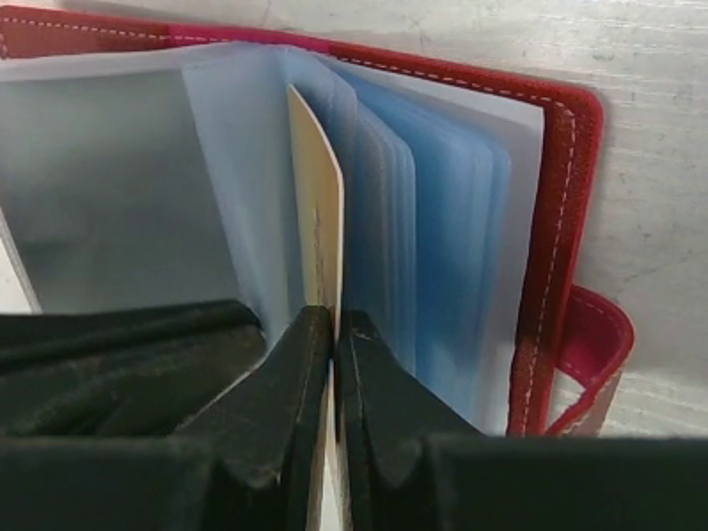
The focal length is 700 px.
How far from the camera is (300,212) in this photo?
0.17 m

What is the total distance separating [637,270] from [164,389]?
10.4cm

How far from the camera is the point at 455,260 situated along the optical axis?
0.501ft

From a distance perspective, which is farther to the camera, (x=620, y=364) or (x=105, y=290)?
(x=105, y=290)

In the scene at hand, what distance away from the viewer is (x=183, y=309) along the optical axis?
0.549 ft

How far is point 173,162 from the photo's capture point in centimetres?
18.1

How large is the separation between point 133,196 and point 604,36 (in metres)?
0.12

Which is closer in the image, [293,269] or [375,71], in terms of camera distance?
[375,71]

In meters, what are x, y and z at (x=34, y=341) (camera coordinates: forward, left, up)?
(0.147, 0.067, -0.016)

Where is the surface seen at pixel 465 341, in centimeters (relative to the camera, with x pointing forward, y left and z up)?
(16.3, -2.6, -1.7)

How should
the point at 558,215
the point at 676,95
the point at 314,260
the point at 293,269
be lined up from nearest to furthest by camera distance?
the point at 676,95
the point at 558,215
the point at 314,260
the point at 293,269

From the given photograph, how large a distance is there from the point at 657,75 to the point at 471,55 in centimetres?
3.4

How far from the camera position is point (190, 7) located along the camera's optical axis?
0.17m

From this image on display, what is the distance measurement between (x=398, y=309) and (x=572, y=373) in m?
0.04

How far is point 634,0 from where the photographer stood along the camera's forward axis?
11.0cm

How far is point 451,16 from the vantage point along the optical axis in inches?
5.08

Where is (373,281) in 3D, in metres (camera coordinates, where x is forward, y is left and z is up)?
(0.164, -0.005, -0.004)

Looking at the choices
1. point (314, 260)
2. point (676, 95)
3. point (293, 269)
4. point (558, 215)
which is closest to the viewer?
point (676, 95)

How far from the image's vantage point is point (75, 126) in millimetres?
168

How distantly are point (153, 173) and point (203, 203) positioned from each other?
1.5 centimetres

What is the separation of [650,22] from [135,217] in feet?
0.44

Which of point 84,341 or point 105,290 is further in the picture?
point 105,290

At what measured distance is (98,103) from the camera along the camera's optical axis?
6.64 inches
